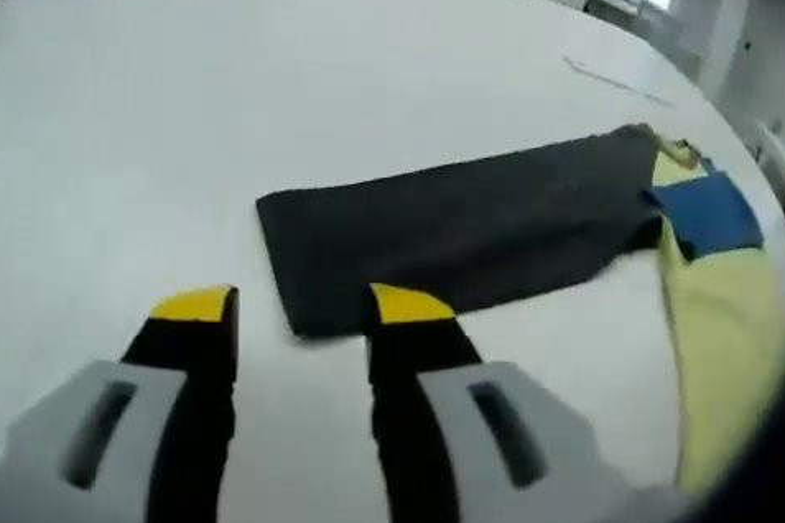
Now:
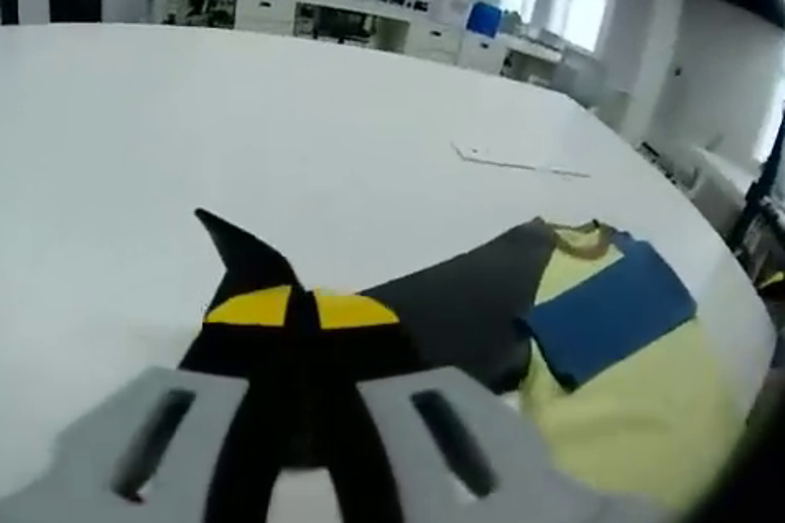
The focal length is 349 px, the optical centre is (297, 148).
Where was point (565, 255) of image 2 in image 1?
[667, 158]
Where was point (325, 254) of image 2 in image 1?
[489, 119]
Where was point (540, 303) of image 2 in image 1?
[657, 185]
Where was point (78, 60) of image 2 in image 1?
out of view
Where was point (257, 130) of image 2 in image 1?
[394, 26]
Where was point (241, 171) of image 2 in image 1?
[393, 54]
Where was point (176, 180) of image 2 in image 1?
[335, 57]
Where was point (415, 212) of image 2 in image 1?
[549, 99]
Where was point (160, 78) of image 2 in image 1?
out of view
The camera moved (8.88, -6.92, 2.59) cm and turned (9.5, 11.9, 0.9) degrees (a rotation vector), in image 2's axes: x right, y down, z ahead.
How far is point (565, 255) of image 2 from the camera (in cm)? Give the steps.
Match in image 1: (667, 158)
Lens distortion: too large to triangulate
Depth by eye ≈ 28.9 cm
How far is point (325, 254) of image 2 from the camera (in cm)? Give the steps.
Match in image 1: (489, 119)
Lens distortion: too large to triangulate
Depth by eye ≈ 28.7 cm
